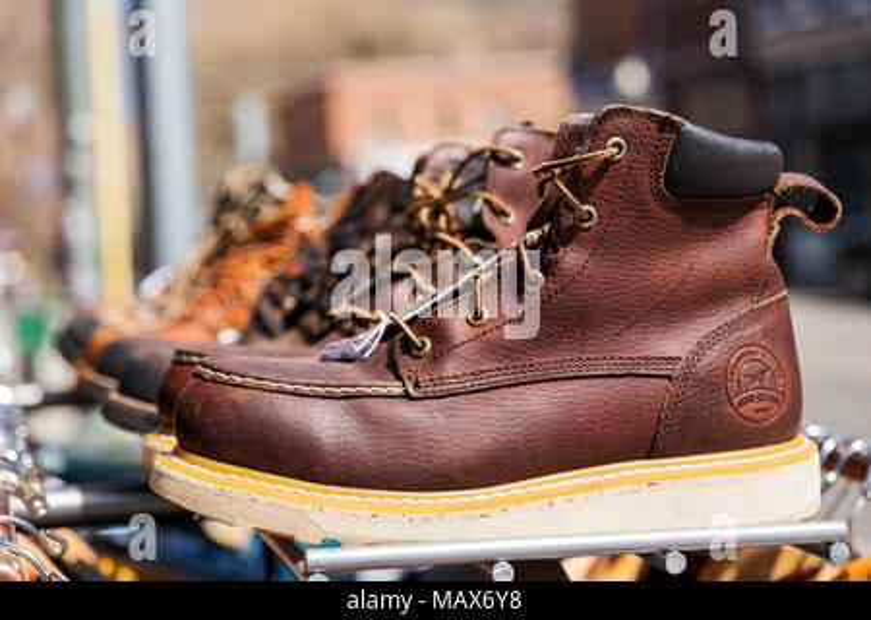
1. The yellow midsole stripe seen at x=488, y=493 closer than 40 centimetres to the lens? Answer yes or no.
no
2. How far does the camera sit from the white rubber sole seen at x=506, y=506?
69.2 centimetres
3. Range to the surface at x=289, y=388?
70.0 centimetres
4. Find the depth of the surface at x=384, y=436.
69.2 centimetres
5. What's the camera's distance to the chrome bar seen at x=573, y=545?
65.1 centimetres
